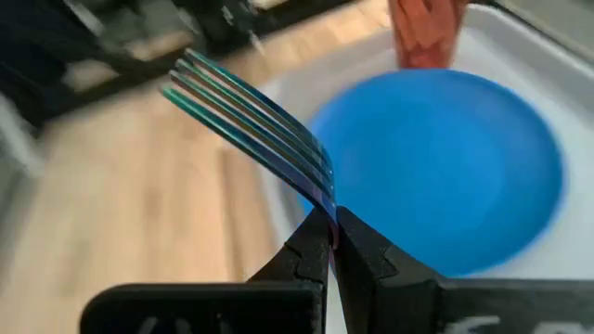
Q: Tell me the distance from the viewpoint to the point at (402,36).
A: Close to 34.2 cm.
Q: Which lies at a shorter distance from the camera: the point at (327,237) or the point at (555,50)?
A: Closer: the point at (327,237)
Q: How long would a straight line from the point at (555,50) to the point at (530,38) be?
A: 3.1 cm or so.
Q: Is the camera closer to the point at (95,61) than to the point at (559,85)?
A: nope
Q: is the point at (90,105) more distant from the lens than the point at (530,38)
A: yep
